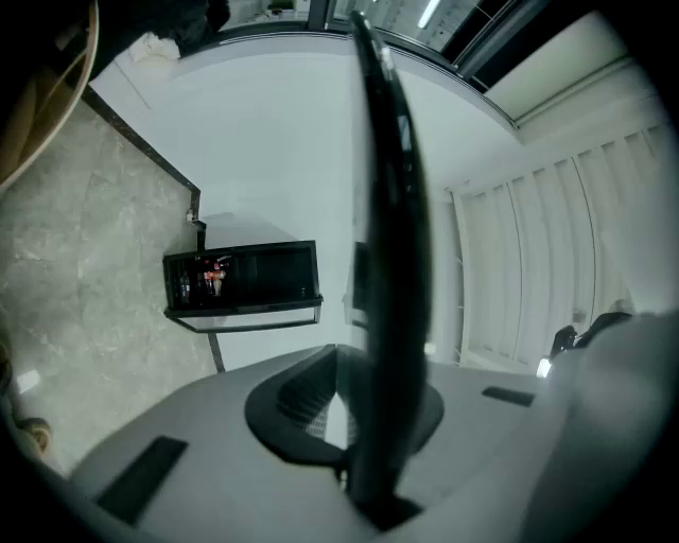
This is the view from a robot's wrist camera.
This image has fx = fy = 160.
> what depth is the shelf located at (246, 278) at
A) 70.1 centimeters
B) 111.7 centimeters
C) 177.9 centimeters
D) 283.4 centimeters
B
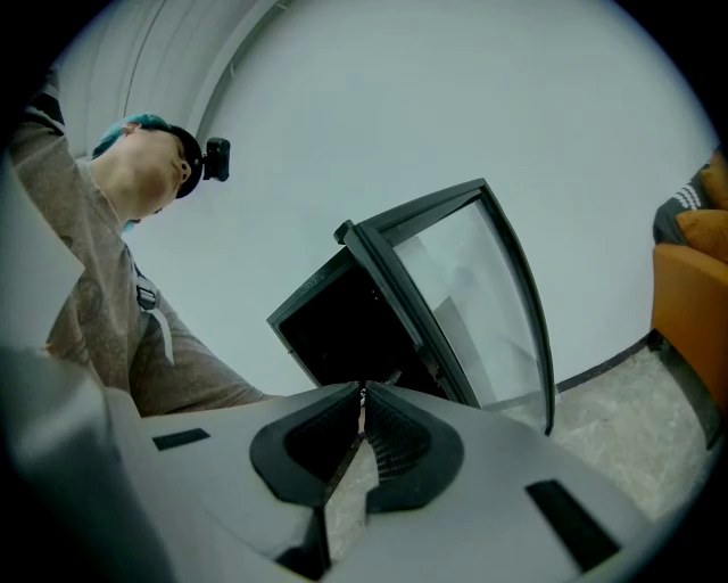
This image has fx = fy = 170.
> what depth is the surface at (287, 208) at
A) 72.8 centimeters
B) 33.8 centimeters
A
